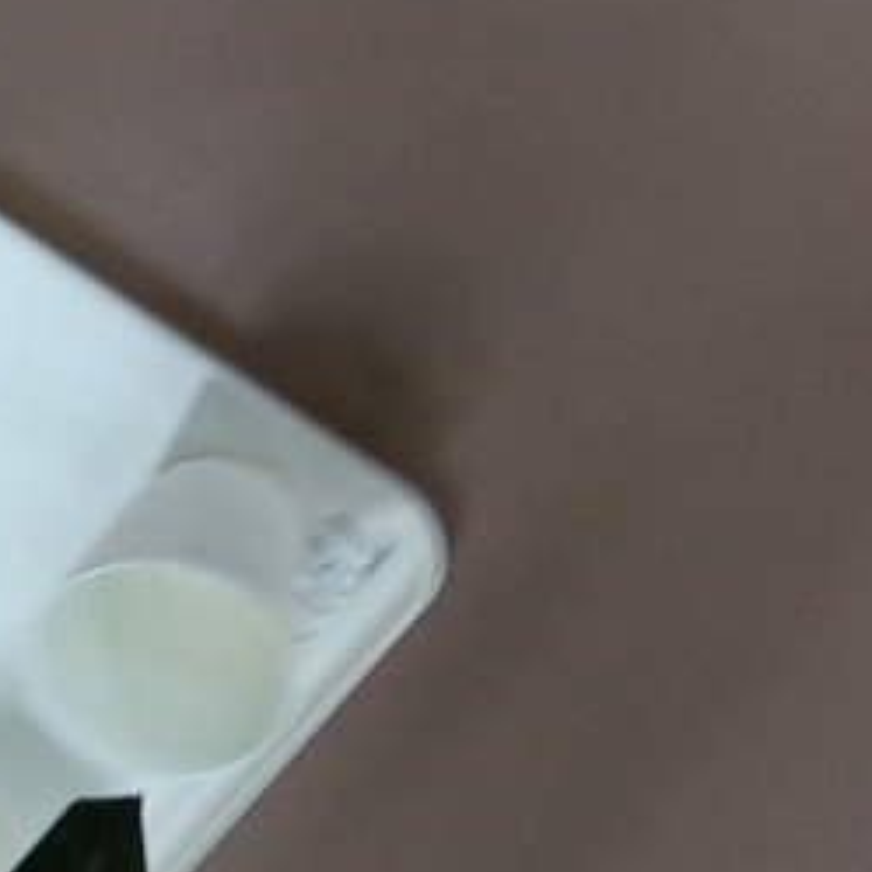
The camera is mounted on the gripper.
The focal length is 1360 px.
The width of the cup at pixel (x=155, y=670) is 71 millimeters.
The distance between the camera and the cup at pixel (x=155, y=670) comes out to 382 millimeters.
